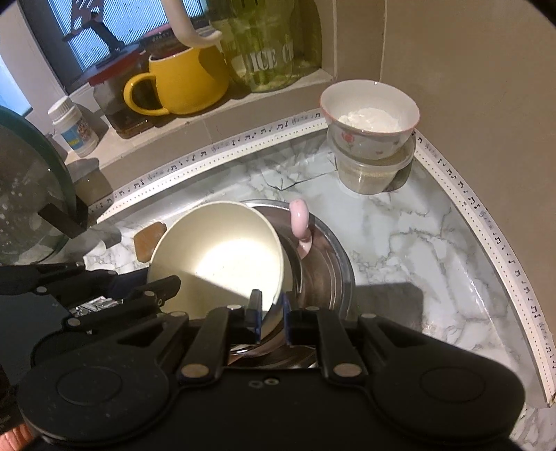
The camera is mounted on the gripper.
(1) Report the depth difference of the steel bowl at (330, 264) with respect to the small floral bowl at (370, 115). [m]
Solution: -0.043 m.
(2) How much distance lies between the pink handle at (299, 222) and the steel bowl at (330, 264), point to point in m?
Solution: 0.052 m.
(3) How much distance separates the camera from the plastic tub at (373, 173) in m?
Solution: 0.297 m.
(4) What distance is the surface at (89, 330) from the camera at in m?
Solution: 0.097 m.
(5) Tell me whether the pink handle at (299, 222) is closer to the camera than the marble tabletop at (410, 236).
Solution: Yes.
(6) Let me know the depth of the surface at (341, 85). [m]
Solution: 0.269 m.
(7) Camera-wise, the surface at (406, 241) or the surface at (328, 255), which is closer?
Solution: The surface at (328, 255).
